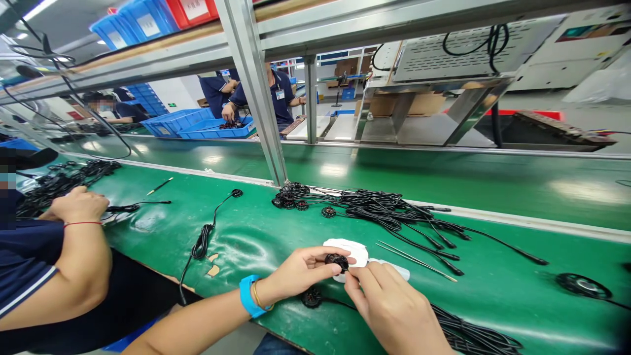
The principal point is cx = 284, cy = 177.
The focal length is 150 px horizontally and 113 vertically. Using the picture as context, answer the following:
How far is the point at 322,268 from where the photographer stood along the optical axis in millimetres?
243

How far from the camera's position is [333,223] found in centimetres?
41.5

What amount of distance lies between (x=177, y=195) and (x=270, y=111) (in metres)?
0.554

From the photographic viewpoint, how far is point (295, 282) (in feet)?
0.790

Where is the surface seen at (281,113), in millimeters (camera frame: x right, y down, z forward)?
(-23, -733, 1329)

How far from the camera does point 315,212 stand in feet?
1.480

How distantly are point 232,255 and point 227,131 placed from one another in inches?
39.89

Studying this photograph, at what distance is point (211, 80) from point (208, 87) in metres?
0.104

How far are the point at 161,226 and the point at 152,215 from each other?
0.276ft

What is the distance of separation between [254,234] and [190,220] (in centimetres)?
22.7

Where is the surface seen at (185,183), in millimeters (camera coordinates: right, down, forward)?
(-437, 34, 682)

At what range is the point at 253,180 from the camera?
63.3cm

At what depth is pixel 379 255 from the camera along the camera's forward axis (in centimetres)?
33.4

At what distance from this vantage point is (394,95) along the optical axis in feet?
3.329

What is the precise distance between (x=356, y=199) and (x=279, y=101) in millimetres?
1221

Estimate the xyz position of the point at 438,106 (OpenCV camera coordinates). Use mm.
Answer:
(1020, -624, 1022)

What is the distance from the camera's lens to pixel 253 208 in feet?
1.640

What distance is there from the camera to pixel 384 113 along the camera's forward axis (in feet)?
3.547
